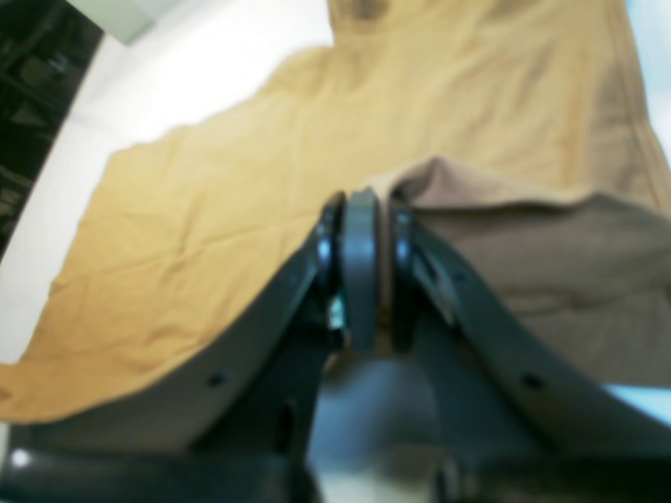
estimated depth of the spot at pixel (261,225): 334mm
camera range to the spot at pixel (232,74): 477mm
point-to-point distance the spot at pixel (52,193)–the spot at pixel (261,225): 528mm
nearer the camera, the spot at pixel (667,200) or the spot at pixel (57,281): the spot at pixel (667,200)
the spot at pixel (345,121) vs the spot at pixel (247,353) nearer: the spot at pixel (247,353)
